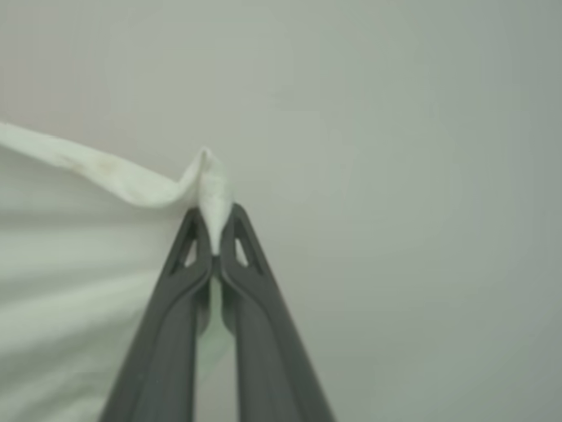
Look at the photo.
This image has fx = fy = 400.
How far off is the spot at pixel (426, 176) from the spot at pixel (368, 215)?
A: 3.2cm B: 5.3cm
B
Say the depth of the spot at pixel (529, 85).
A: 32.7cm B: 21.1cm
A
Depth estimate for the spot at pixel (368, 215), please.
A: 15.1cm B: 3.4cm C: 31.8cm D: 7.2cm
C
